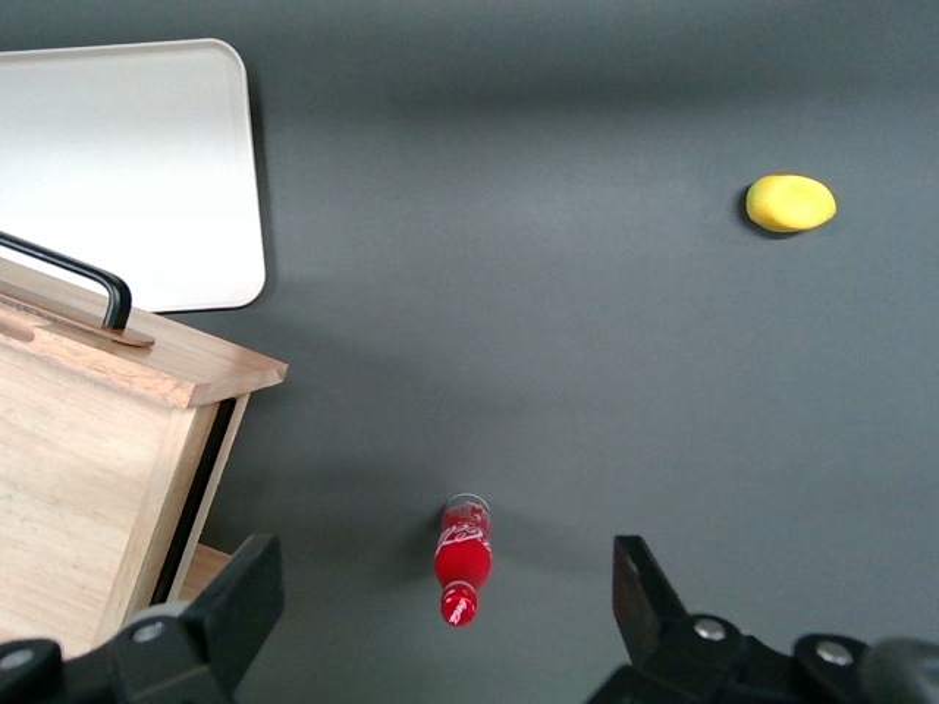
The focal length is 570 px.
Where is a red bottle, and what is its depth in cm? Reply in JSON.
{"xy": [461, 563], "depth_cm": 48.5}
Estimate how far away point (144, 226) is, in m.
0.589
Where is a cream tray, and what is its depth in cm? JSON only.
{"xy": [131, 162], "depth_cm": 58.3}
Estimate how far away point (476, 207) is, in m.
0.593
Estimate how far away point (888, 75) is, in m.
0.581
